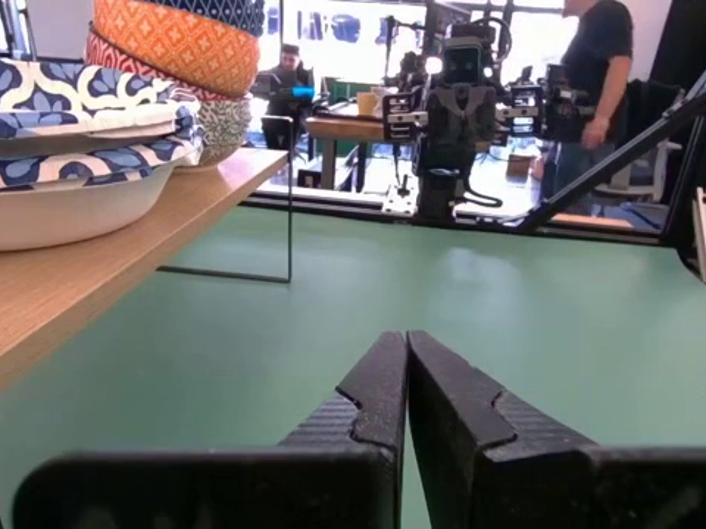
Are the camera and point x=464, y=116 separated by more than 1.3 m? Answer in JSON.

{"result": false}

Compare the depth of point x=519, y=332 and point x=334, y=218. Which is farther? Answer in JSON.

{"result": "point x=334, y=218"}

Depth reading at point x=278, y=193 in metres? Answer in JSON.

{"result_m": 0.948}

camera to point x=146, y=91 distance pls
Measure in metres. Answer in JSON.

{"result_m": 0.293}

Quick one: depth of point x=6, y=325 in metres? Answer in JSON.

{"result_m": 0.171}

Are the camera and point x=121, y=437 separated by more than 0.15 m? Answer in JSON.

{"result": true}

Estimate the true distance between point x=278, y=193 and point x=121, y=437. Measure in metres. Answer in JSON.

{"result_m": 0.671}

